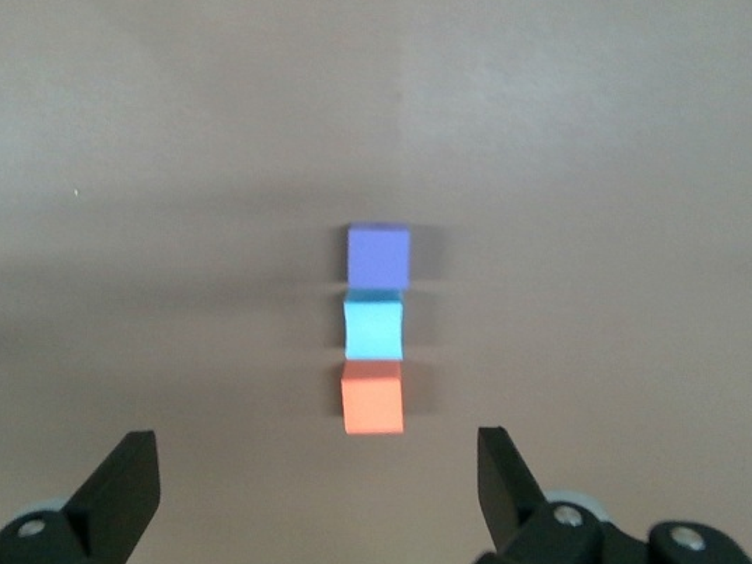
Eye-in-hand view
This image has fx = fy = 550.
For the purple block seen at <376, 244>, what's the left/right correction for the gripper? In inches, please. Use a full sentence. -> The left/right displacement of the purple block seen at <376, 244> relative to the tool tip is 1.5 in right.
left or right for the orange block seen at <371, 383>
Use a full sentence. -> Relative to the gripper, the orange block seen at <371, 383> is on the right.
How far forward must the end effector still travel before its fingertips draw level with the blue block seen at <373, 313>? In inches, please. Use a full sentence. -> The forward distance from the fingertips along the tool axis to the blue block seen at <373, 313> is 15.8 in.
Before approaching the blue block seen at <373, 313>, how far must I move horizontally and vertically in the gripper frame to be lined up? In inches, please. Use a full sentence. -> To center the blue block seen at <373, 313> on the tool axis, the gripper moves 1.4 in right and 2.6 in down.
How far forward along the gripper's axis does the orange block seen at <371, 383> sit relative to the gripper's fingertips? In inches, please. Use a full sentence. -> In the pointing direction, the distance still to close between the jaws and the orange block seen at <371, 383> is 15.8 in.
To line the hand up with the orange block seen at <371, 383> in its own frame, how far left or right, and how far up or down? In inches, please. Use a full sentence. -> The in-plane displacement from the gripper axis to the orange block seen at <371, 383> amounts to 1.3 in right and 5.6 in down.
